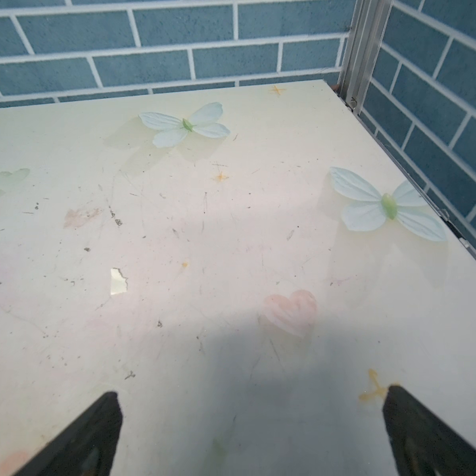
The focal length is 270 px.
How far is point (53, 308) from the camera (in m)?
0.18
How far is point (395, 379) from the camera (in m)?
0.16
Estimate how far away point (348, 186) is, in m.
0.27
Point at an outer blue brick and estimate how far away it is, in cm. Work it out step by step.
Position in the image: (81, 32)
Endpoints: (25, 35), (130, 29)
Span in the image = sqrt((130 - 25)^2 + (35 - 29)^2) = 105 px
Actual span ≈ 11.9 cm
Distance = focal length * actual span / span in the image = 270 * 11.9 / 105 = 30.6 cm
